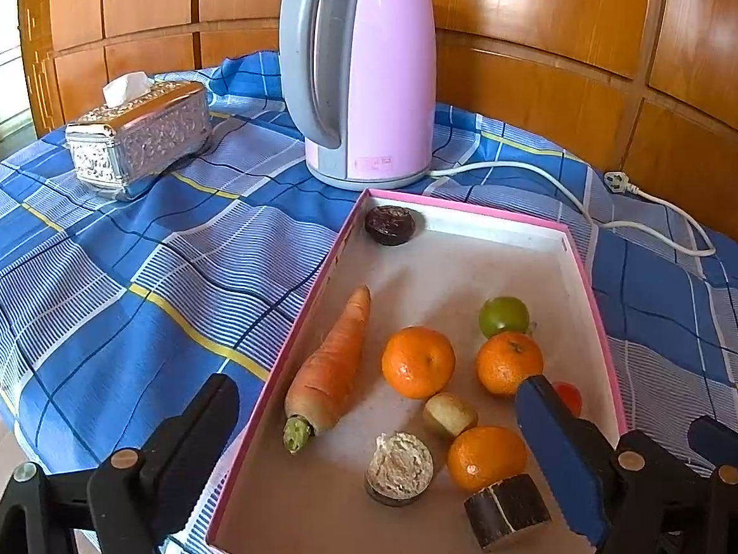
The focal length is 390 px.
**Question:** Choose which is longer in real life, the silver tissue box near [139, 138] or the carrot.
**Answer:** silver tissue box

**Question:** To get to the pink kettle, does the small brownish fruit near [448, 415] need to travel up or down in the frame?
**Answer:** up

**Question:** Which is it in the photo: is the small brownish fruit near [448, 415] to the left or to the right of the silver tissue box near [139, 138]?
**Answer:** right

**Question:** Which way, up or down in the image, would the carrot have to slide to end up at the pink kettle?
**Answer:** up

